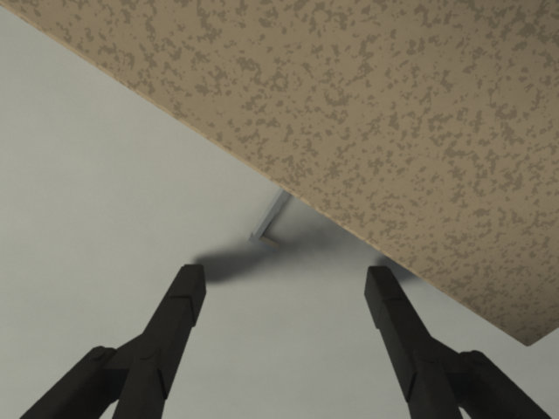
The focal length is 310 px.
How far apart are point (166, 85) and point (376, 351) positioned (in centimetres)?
17.4

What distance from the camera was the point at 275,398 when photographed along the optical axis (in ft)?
0.624

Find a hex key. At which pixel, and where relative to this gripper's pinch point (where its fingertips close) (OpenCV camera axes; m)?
[267, 221], offset (-0.008, -0.027, -0.014)

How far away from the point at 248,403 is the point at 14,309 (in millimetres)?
139

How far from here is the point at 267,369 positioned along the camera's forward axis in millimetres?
179

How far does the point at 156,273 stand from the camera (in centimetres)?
14.9

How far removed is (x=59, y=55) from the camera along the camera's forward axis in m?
0.107

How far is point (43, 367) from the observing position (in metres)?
0.180

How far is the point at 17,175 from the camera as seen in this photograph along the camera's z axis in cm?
12.7

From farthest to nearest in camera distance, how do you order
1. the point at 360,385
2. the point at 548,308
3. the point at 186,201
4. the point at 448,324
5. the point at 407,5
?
1. the point at 360,385
2. the point at 448,324
3. the point at 186,201
4. the point at 548,308
5. the point at 407,5

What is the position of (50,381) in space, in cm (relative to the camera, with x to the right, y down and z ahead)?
(-13.5, 10.1, 18.5)

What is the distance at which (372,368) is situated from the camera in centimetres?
17.7

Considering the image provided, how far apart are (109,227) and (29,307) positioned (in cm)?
7.1

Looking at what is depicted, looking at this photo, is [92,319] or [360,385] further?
[360,385]

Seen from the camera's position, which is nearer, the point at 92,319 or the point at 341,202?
the point at 341,202

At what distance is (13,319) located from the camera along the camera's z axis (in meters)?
0.163

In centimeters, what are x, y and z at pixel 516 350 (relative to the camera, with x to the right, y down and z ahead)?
(12.8, 7.6, 16.9)

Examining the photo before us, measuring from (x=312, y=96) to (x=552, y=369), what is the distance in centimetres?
22.6
